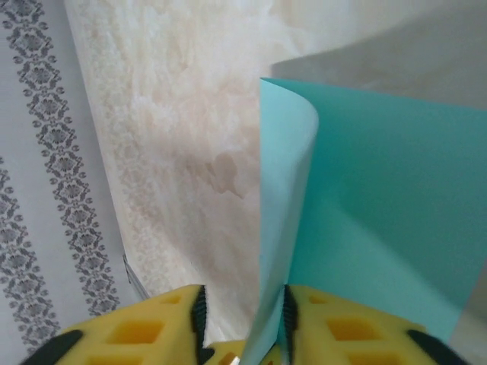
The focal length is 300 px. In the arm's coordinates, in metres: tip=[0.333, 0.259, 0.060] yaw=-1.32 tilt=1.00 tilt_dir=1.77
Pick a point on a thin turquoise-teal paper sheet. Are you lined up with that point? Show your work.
Thin turquoise-teal paper sheet: pixel (389, 224)
Going straight down, the gripper lands at: (344, 250)
Offset right in the picture ≈ 0.015 m
Offset up in the picture ≈ 0.019 m
Picture right, in the arm's axes = (cos(yaw), sin(yaw)) = (cos(-1.32), sin(-1.32)) = (0.248, -0.969)
Picture up, in the arm's axes = (-sin(yaw), cos(yaw)) = (0.969, 0.248)
Move = offset right × picture right + offset up × picture up = 0.015 × (0.248, -0.969) + 0.019 × (0.969, 0.248) = (0.022, -0.010) m
Goal = tip + move = (0.333, 0.259) + (0.022, -0.010) = (0.355, 0.249) m
Distance to move = √(0.022² + (-0.010)²) = 0.024 m
Lined up (within 0.02 m)? 0.024 ≥ 0.02, so no
